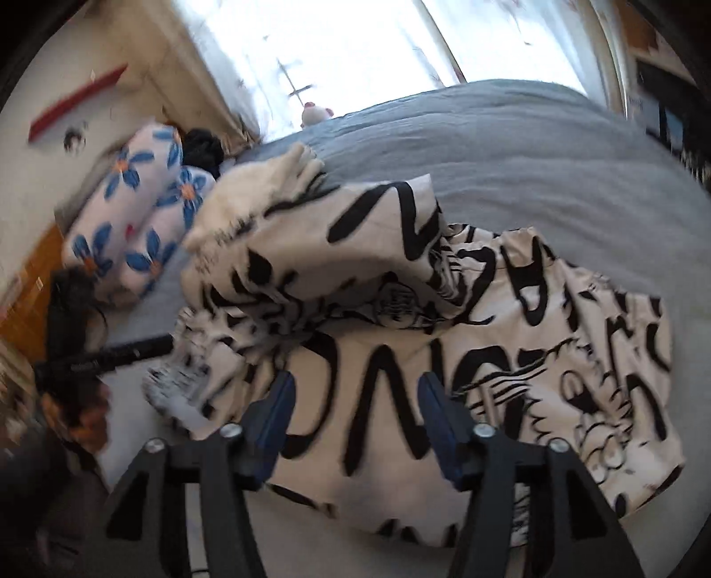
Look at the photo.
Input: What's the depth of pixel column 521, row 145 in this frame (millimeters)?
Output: It's 384mm away.
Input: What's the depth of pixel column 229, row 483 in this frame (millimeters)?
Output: It's 52mm away.
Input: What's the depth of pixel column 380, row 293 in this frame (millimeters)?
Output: It's 212mm away.
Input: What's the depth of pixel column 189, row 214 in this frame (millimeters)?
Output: It's 845mm away.
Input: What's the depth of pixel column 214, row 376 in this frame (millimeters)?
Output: It's 322mm away.
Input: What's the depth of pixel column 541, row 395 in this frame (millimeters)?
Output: It's 155mm away.
